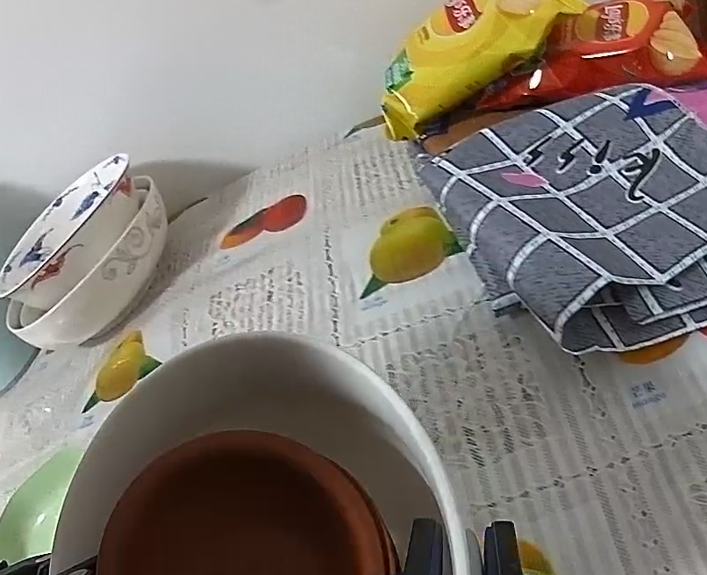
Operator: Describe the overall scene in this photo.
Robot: A table with a fruit-patterned cover stands against a pale wall. On it are several bowls, some stacked or nested, along with a folded grey checked cloth. Yellow and red snack bags lie near the back.
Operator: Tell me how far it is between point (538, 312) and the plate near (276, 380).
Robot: My estimate is 13.2 centimetres.
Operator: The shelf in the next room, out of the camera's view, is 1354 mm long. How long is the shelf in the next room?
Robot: The shelf in the next room is 1354 mm long.
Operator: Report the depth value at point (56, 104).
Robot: Roughly 49.6 centimetres from the viewpoint.
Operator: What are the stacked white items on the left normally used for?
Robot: Holding or serving food
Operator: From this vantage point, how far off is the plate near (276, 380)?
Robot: Roughly 13.7 centimetres.
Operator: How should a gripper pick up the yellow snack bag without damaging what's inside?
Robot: Gently, by its sealed edge
